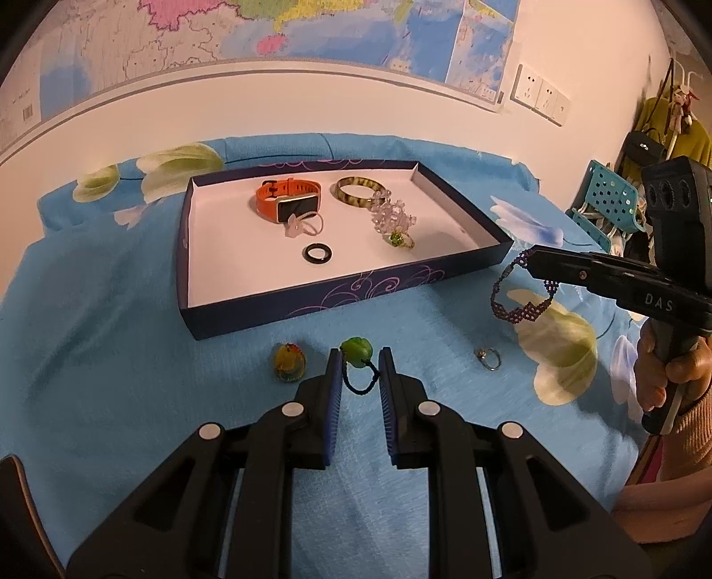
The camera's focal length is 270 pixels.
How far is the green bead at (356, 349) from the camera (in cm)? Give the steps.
Real size ≈ 1.4 cm
Edges: (350, 338), (365, 365)
Size in pixels = √((365 − 350)² + (365 − 338)²) = 31 px
Distance = focal length × real size / size in pixels = 270 × 1.4 / 31 = 12.2 cm
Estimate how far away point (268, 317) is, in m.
0.17
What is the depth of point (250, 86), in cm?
25.7
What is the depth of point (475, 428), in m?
0.07
